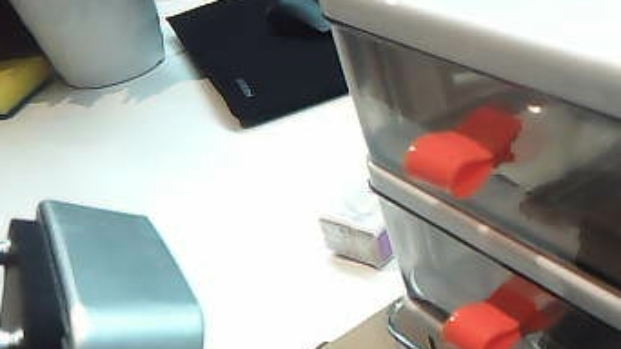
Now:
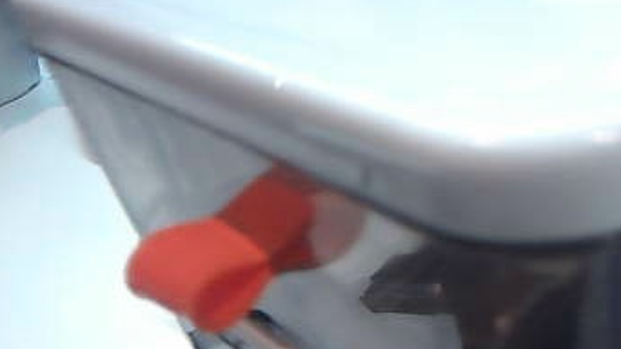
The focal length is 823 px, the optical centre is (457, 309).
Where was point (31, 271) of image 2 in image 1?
[189, 219]
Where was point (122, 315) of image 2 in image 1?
[277, 254]
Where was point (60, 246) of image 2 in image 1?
[211, 198]
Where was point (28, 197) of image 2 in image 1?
[173, 157]
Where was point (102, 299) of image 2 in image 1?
[257, 241]
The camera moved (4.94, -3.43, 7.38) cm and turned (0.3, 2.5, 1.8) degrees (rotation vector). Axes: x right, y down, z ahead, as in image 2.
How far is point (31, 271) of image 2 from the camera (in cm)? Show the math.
In image 1: (189, 219)
Lens distortion: small
Without the rotation = (189, 219) rotated by (-0.3, -2.5, -1.8) degrees = (146, 231)
Parallax in x = 146 - 31 = 115 px
Pixels from centre = 146 - 457 = -311 px
Depth = (focal length × move right - pixels from centre × move ahead) / parallax = (823 × 4.94 - (-311) × 7.38) / 115 = (4065.62 - (-2295.18)) / 115 = 6360.8 / 115 = 55.3 cm
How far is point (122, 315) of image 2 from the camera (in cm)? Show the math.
In image 1: (277, 254)
Lens distortion: small
Without the rotation = (277, 254) rotated by (-0.3, -2.5, -1.8) degrees = (237, 264)
Parallax in x = 237 - 122 = 115 px
Pixels from centre = 237 - 457 = -220 px
Depth = (focal length × move right - pixels from centre × move ahead) / parallax = (823 × 4.94 - (-220) × 7.38) / 115 = (4065.62 - (-1623.6)) / 115 = 5689.22 / 115 = 49.5 cm
